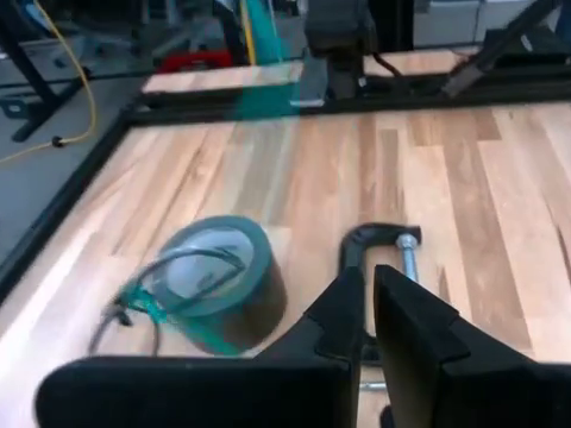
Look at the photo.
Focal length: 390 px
> Jaw opening for the tape roll near <227, 316>? Roughly is fine. Reply in plain English.
The tape roll near <227, 316> has a width of 91 mm.
